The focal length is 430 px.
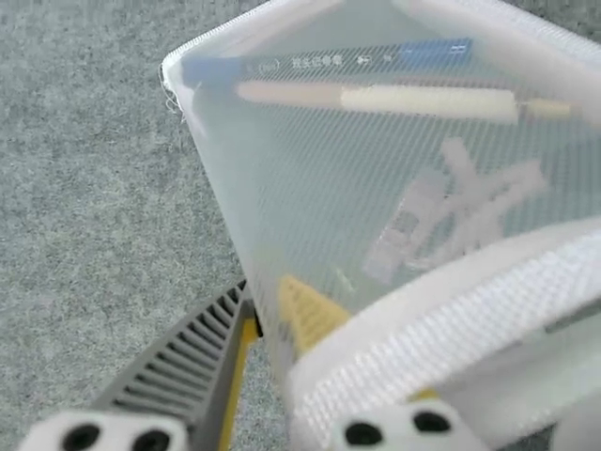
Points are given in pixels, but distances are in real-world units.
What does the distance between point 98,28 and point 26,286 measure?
193 mm

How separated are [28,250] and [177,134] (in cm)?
13.6

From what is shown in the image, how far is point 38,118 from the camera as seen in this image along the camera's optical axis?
1.038 feet

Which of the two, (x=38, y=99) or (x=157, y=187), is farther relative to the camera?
(x=38, y=99)

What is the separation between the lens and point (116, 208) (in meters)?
0.295

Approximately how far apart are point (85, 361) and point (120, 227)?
91 millimetres

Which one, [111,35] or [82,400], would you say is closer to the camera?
[82,400]

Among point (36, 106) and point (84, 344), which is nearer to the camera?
point (84, 344)

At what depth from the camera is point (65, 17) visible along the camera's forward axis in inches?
12.66

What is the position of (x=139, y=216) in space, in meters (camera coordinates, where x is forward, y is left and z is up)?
(0.291, 0.103, 0.003)

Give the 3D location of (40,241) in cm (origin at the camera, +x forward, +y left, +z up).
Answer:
(30.5, 17.7, -1.5)

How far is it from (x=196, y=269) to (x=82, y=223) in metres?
0.092

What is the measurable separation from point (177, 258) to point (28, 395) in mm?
139

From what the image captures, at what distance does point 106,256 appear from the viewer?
29.3 cm

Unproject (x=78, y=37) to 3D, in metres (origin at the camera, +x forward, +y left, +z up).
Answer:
(0.318, 0.157, 0.136)

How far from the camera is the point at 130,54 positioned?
306 mm

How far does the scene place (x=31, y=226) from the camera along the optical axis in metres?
0.307

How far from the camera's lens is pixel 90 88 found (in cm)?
31.0

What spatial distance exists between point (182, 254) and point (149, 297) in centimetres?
3.6

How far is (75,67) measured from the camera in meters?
0.316

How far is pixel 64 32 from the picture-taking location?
12.63 inches
